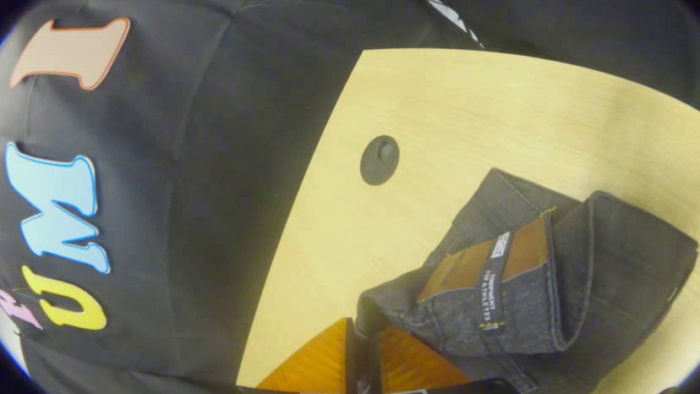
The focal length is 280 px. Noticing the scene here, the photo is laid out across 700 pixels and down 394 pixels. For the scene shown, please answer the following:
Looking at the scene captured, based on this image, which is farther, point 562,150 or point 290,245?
point 290,245

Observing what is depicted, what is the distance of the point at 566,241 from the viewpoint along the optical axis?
0.098 m

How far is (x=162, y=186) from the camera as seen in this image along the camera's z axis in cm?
42.7

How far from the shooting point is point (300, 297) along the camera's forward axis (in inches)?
14.36

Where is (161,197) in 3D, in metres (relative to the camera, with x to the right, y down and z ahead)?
(-0.367, -0.002, 0.434)

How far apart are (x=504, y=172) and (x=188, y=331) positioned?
0.899m

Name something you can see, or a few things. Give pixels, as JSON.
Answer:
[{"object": "waistband", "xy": [409, 308]}]

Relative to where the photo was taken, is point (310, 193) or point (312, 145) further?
point (312, 145)

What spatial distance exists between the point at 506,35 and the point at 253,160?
22.11 inches

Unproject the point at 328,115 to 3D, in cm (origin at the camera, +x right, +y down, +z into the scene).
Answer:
(-4.4, -18.8, 52.7)

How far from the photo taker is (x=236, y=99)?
426mm

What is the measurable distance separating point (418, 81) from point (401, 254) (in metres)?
0.201

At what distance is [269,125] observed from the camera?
480 mm

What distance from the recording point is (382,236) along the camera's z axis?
0.258 m

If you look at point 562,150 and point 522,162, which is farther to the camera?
point 522,162

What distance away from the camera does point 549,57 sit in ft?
1.102

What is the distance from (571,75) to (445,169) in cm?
14.0

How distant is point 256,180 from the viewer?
1.715 feet
